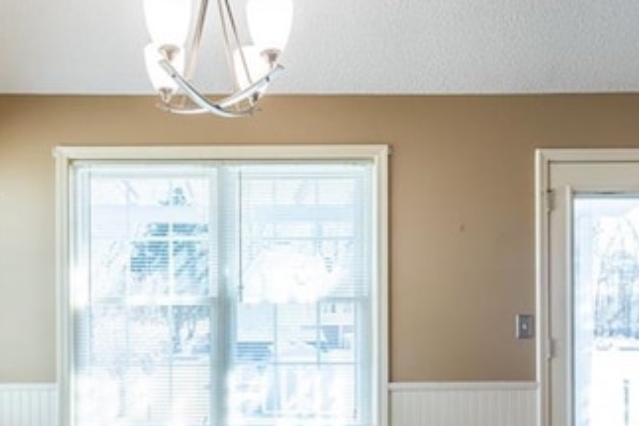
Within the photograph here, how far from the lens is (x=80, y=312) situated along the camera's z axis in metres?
3.10

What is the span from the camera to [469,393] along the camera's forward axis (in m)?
3.30

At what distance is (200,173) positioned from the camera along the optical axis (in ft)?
10.8

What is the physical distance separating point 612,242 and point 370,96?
1545 mm

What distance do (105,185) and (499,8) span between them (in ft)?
7.08

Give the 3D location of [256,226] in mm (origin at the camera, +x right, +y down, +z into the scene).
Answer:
(-359, 86, 3302)

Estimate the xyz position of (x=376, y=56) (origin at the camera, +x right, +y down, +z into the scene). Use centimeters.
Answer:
(27, -78, 327)

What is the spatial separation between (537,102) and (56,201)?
8.78ft

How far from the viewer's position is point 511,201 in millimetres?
3468

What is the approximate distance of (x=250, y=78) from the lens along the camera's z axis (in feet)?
6.54

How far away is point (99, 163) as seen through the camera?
3.22m

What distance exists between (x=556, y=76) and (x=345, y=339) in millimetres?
1787

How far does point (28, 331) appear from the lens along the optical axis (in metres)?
3.04

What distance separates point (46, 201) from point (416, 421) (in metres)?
2.36

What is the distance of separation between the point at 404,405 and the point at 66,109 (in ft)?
8.07

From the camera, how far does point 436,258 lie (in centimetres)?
338

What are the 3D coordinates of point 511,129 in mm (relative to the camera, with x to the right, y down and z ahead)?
(1021, -427, 3520)

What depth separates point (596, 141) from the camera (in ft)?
11.7
